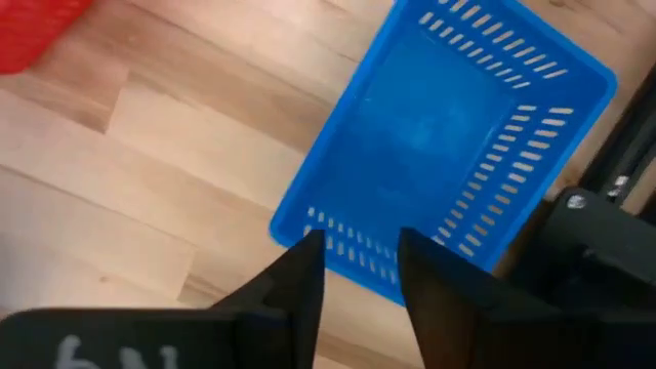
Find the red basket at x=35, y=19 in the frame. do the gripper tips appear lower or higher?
lower

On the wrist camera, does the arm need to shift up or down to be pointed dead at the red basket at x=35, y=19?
up

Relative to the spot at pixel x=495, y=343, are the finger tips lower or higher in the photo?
higher

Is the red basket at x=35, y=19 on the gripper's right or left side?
left

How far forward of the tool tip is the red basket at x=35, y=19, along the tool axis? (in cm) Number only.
8.4

